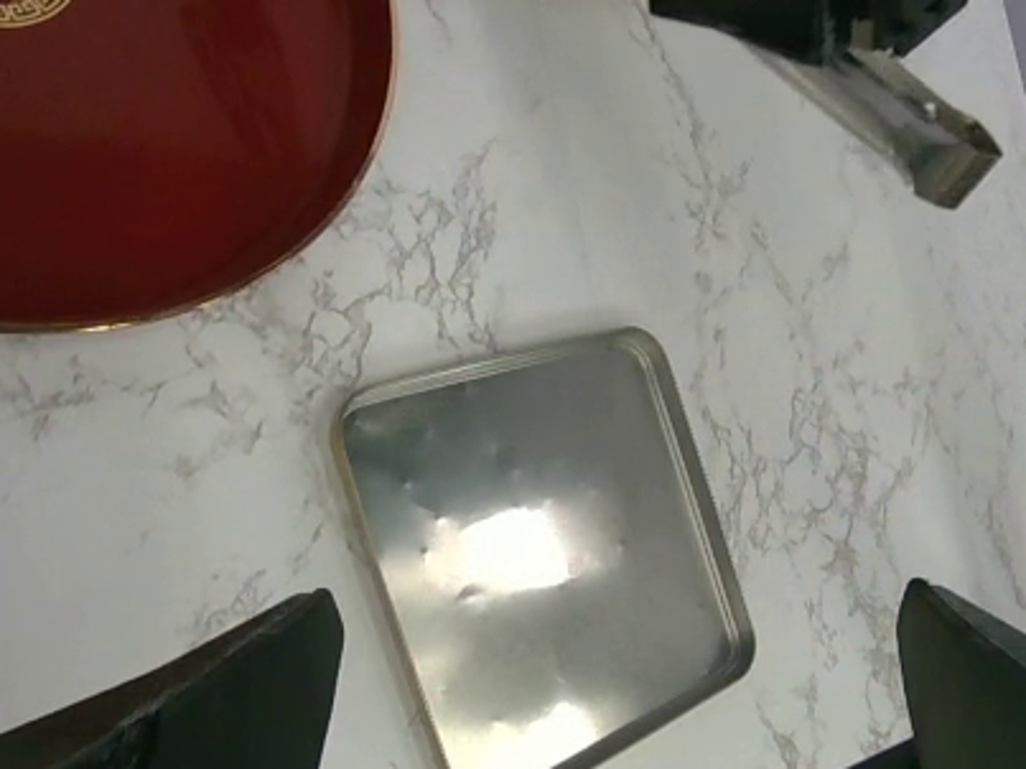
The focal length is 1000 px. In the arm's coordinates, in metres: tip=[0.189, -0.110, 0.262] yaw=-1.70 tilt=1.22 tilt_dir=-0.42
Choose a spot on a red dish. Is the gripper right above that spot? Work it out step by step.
Red dish: at (90, 87)
Where the gripper would land: (173, 674)
Offset right in the image ≈ -0.052 m
Offset up in the image ≈ 0.207 m
Image right, in the arm's axes = (cos(yaw), sin(yaw)) = (cos(-1.70), sin(-1.70)) = (-0.129, -0.992)
Image up, in the arm's axes = (-sin(yaw), cos(yaw)) = (0.992, -0.129)
Move = offset right · image right + offset up · image up = -0.052 · (-0.129, -0.992) + 0.207 · (0.992, -0.129) = (0.212, 0.025) m
Target = tip + move = (0.189, -0.110) + (0.212, 0.025) = (0.401, -0.085) m
Length of the move = √(0.212² + 0.025²) = 0.213 m
Lined up (within 0.02 m)? 0.213 ≥ 0.02, so no
